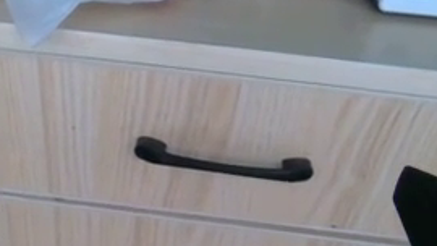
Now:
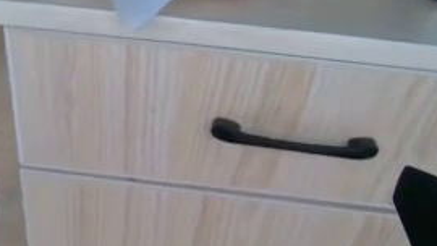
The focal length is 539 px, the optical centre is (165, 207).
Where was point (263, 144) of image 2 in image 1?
[190, 166]
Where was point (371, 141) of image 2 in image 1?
[306, 163]
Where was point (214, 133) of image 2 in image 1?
[138, 153]
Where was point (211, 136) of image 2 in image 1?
[136, 157]
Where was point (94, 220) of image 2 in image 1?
[25, 241]
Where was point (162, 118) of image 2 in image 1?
[84, 137]
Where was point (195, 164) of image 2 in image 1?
[123, 184]
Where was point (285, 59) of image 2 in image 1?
[207, 75]
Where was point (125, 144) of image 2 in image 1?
[48, 163]
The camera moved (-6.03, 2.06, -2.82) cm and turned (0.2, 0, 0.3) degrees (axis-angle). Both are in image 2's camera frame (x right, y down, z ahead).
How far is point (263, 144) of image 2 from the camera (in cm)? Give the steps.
In image 1: (190, 166)
Lens distortion: small
With the camera's turn undone = (190, 166) rotated by (-0.2, 0, -0.3) degrees = (190, 168)
Disparity in x = 190 - 263 = -73 px
Pixels from centre = 190 - 165 = 25 px
Depth = (focal length * move right - pixels from centre * move ahead) / disparity = (539 * (-6.03) - 25 * (-2.82)) / (-73) = (-3250.17 - (-70.5)) / (-73) = -3179.67 / (-73) = 43.6 cm
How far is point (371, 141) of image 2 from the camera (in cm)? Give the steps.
In image 1: (306, 163)
Lens distortion: small
With the camera's turn undone = (306, 163) rotated by (-0.2, 0, -0.3) degrees = (306, 164)
Disparity in x = 306 - 371 = -65 px
Pixels from centre = 306 - 165 = 141 px
Depth = (focal length * move right - pixels from centre * move ahead) / disparity = (539 * (-6.03) - 141 * (-2.82)) / (-65) = (-3250.17 - (-397.62)) / (-65) = -2852.55 / (-65) = 43.9 cm
